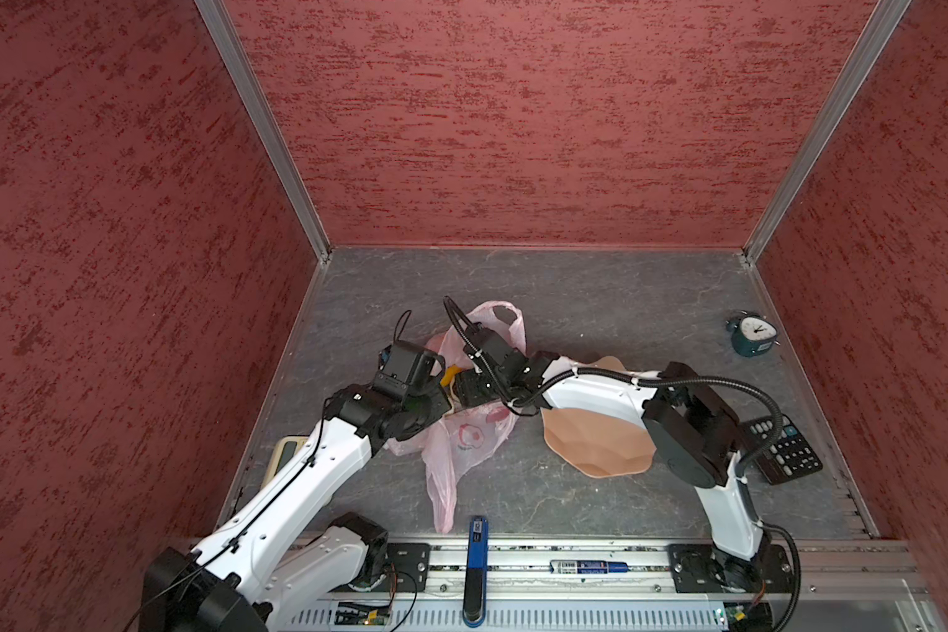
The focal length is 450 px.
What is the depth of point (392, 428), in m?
0.568
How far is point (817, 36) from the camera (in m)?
0.854
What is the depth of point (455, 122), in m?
0.979
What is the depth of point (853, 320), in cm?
90.5
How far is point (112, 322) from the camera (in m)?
0.621
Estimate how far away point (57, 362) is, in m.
0.548
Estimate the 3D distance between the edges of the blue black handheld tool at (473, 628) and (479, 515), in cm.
15.6
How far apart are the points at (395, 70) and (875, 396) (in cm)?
112.2
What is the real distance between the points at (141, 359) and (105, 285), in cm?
12.4
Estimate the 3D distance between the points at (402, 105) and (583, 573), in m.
0.951
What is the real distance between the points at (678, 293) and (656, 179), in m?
0.292
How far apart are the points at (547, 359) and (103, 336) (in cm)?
61.2
